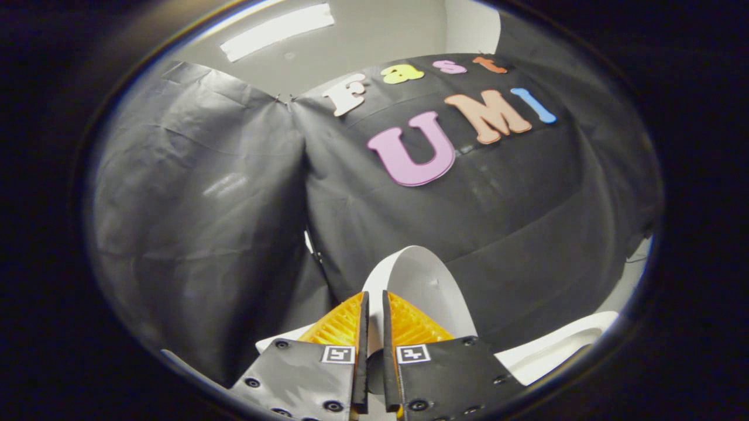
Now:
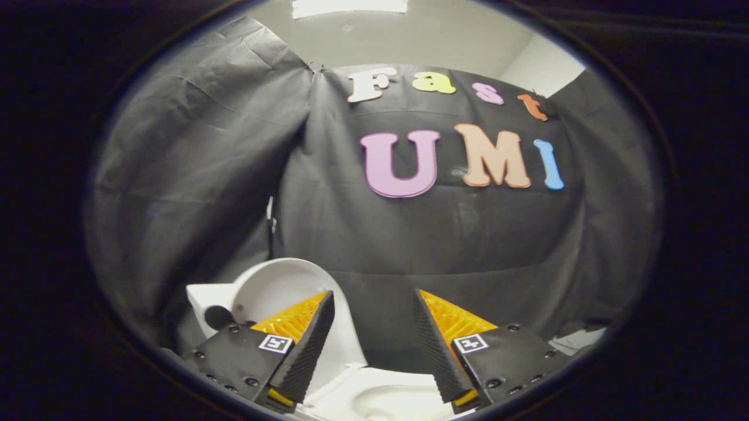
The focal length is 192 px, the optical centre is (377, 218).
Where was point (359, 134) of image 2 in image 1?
[363, 140]
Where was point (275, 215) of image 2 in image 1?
[317, 247]
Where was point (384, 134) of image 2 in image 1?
[387, 130]
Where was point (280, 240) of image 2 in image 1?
[333, 268]
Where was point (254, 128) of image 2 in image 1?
[258, 165]
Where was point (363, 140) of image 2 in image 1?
[370, 144]
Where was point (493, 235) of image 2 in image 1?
[529, 183]
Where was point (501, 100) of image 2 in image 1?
[463, 69]
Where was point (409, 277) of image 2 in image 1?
[476, 253]
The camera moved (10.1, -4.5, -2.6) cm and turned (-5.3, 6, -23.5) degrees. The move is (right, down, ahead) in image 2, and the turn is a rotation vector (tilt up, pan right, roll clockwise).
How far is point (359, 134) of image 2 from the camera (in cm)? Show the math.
In image 1: (363, 140)
Lens distortion: too large to triangulate
Depth by eye ≈ 69.2 cm
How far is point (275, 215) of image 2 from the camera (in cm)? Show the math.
In image 1: (317, 247)
Lens distortion: too large to triangulate
Depth by eye ≈ 64.2 cm
